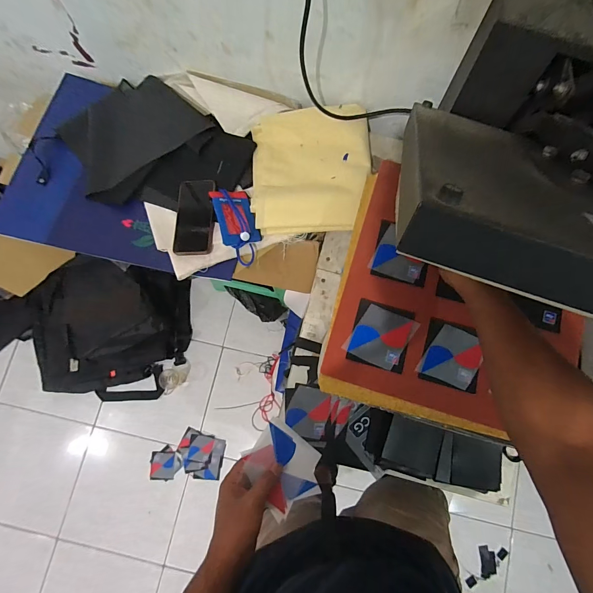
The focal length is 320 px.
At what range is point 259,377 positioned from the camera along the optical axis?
1224 mm

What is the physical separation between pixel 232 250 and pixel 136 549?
48.28 inches

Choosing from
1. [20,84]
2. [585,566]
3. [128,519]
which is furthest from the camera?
[128,519]

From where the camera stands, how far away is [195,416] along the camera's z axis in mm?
1206

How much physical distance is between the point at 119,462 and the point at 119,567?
382 mm

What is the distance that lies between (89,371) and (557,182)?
4.626 ft

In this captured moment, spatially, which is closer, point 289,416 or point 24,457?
point 289,416

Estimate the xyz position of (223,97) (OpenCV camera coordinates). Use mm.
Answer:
(-158, -431, 724)

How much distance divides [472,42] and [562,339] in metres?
0.50

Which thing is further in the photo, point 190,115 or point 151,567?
point 151,567

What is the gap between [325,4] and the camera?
0.53m

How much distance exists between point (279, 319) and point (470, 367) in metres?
0.85

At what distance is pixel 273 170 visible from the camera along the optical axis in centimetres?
69.1

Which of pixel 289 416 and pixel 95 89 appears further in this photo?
pixel 95 89

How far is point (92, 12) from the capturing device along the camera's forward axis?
2.154ft

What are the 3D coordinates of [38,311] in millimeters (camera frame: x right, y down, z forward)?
(-960, 65, 1230)

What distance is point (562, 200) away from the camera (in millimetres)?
247

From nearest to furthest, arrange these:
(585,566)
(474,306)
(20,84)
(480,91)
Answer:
(585,566) < (474,306) < (480,91) < (20,84)

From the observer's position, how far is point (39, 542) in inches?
46.75

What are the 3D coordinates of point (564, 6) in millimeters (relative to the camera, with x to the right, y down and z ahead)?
(337, -362, 397)

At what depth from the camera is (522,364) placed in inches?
11.83

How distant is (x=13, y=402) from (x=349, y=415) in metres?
1.40

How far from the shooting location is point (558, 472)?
232 mm
